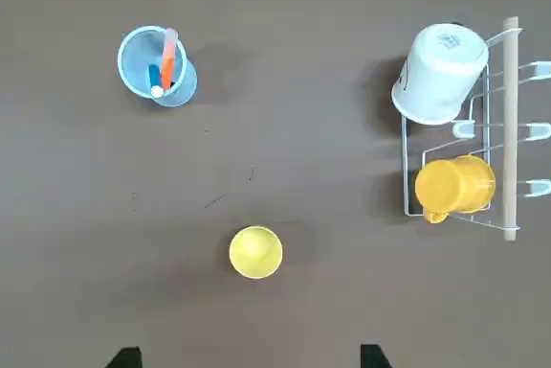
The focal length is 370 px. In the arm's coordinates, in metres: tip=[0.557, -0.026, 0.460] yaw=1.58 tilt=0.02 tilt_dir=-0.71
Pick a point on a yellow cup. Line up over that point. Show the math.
Yellow cup: at (459, 184)
Where the gripper would land: (273, 215)
Offset right in the image ≈ 0.223 m
Offset up in the image ≈ 0.056 m
Image right, in the arm's axes = (cos(yaw), sin(yaw)) = (cos(1.58), sin(1.58)) = (-0.009, 1.000)
Image up, in the arm's axes = (-sin(yaw), cos(yaw)) = (-1.000, -0.009)
Move = offset right × image right + offset up × image up = 0.223 × (-0.009, 1.000) + 0.056 × (-1.000, -0.009) = (-0.058, 0.222) m
Target = tip + move = (0.557, -0.026) + (-0.058, 0.222) = (0.499, 0.196) m
Length of the move = √((-0.058)² + 0.222²) = 0.229 m
Lined up already (within 0.02 m)? 0.229 ≥ 0.02, so no
